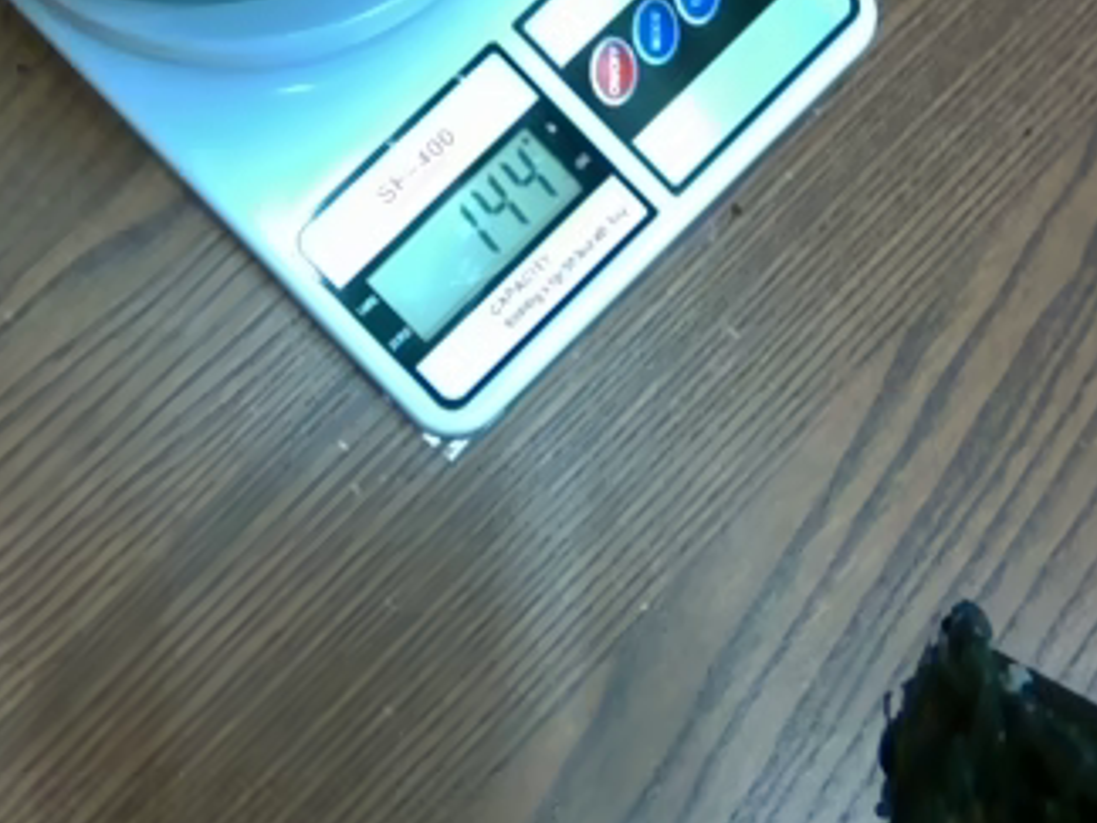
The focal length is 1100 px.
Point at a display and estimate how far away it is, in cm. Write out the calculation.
Pixel: (499, 211)
Opposite edges: (393, 311), (552, 159)
Size in pixels = √((552 − 393)² + (311 − 159)²) = 220 px
Actual size ≈ 5.1 cm
Depth = focal length × actual size ÷ size in pixels = 1100 × 5.1 ÷ 220 = 25.5 cm
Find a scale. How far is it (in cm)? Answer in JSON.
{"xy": [458, 123], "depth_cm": 25.5}
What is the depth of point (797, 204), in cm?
27.3
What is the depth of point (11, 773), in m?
0.25
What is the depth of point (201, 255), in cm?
27.1
